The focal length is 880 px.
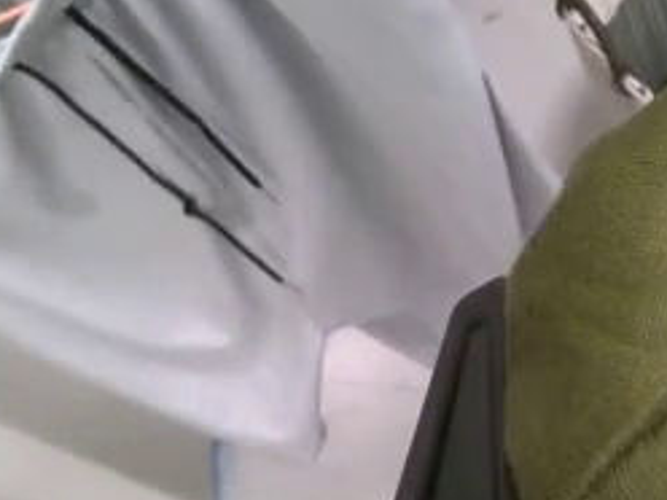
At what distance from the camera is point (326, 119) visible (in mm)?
506

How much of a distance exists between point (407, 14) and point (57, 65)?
176 mm

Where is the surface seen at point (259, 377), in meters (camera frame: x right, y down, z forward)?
(-0.054, 0.099, 0.674)

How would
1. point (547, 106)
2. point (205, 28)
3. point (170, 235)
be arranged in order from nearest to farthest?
point (205, 28) < point (170, 235) < point (547, 106)

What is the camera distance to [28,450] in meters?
1.166

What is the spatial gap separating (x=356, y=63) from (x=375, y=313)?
0.777 feet

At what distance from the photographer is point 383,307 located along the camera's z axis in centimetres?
65.7

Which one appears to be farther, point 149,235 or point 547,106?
point 547,106

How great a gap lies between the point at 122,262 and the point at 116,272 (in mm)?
11

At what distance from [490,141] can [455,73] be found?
2.18 inches

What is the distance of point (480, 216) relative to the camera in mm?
579

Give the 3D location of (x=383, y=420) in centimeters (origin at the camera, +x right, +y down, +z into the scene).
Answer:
(8.0, 27.1, 136.3)

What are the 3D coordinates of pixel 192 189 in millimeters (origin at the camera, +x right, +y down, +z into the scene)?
(-81, -34, 539)

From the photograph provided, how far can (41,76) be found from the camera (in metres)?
0.473

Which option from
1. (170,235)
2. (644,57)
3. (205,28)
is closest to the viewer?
(205,28)

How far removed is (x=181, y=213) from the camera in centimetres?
56.1

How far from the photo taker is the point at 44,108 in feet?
1.644

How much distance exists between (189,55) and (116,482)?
3.041ft

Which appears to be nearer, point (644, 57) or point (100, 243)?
point (100, 243)

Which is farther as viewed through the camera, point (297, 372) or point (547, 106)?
point (547, 106)

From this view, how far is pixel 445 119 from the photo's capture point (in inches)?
20.00

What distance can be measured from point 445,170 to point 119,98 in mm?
190

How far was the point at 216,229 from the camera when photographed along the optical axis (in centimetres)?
56.9
